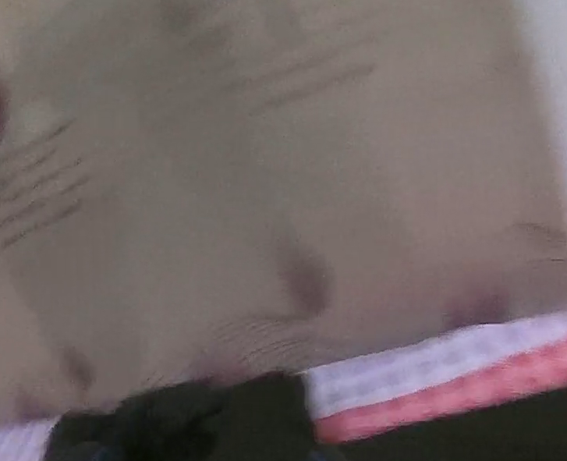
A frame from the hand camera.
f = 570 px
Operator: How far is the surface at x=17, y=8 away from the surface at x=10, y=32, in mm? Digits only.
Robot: 20
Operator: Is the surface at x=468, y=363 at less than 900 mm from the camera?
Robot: yes
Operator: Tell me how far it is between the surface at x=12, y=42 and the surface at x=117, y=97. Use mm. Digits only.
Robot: 100
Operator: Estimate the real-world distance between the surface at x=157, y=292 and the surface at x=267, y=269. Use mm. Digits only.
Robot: 103
